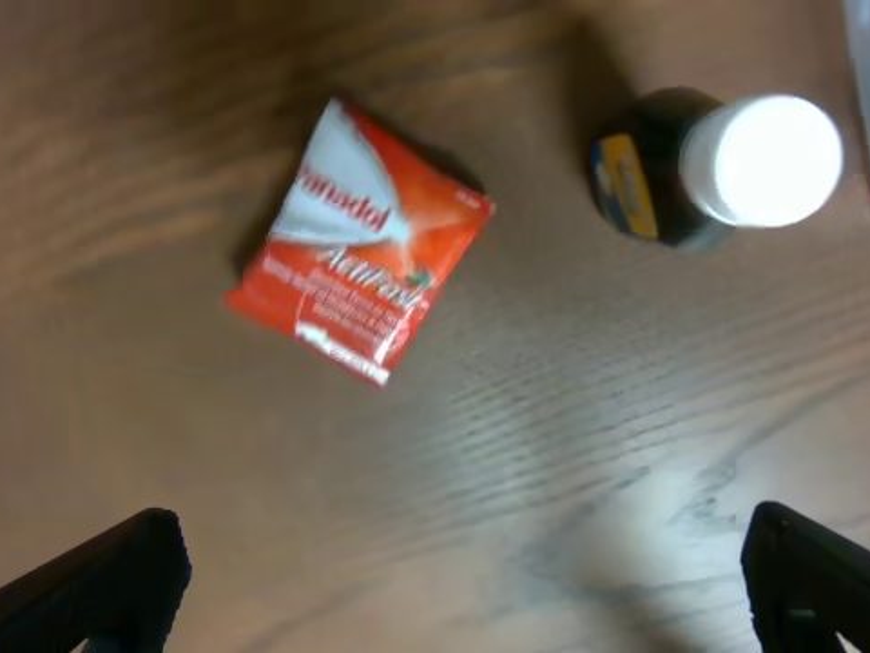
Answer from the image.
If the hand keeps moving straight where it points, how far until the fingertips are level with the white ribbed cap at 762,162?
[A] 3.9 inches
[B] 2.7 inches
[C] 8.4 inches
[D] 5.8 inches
B
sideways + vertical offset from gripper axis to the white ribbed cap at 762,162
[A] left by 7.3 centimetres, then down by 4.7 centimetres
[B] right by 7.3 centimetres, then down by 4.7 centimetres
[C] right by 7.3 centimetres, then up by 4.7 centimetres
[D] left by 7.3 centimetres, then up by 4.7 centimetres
C
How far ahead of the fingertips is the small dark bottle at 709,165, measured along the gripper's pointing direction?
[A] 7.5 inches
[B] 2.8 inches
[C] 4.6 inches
B
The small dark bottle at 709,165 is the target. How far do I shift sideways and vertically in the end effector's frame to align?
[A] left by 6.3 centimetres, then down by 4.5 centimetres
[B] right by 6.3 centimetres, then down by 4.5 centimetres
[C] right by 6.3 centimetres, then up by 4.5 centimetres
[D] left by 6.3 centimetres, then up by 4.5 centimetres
C
